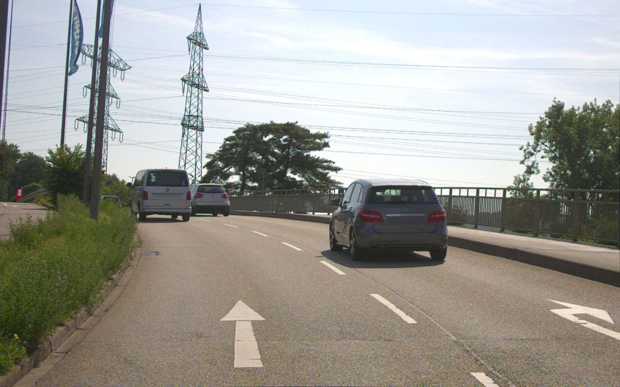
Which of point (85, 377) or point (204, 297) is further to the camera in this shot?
point (204, 297)

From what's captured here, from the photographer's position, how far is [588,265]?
17.2 metres

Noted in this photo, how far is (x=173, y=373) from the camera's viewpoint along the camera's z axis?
8794 mm

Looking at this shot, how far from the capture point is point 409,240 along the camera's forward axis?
63.3 ft

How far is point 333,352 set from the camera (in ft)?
32.3

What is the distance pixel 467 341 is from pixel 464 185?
81.0 ft

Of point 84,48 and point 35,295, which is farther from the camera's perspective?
point 84,48

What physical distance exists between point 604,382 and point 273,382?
2493 millimetres

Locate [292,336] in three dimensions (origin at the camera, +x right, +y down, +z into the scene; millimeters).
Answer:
(-148, 1421, 10750)

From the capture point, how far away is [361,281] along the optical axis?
1648cm

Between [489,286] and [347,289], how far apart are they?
6.89 ft

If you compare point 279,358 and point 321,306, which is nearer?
point 279,358

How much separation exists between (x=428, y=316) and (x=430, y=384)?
4.00m

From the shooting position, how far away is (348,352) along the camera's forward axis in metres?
9.74

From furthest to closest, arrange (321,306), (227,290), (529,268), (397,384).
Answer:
(529,268) → (227,290) → (321,306) → (397,384)

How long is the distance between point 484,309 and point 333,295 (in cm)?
230

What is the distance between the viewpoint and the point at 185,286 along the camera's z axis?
1563 centimetres

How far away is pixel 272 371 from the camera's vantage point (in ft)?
29.0

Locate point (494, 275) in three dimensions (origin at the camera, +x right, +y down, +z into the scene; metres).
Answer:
(2.99, 1.37, 17.70)

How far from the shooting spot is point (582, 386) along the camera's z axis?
321 inches

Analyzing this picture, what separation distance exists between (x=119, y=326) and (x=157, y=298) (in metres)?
2.53

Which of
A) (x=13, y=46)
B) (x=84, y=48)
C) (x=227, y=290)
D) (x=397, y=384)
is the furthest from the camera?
(x=84, y=48)

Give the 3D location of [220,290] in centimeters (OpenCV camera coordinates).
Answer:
(-120, 137, 1512)
